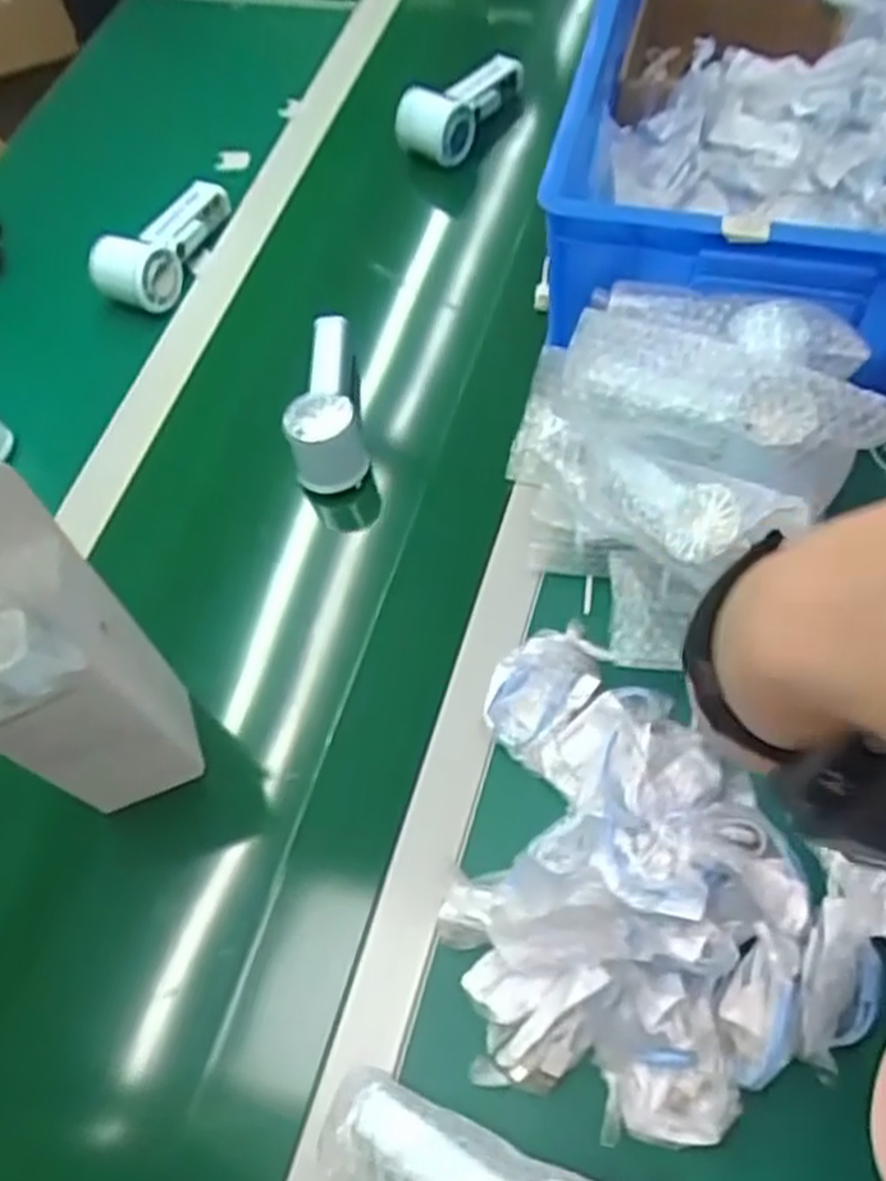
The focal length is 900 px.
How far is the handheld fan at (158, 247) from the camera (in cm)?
81.3
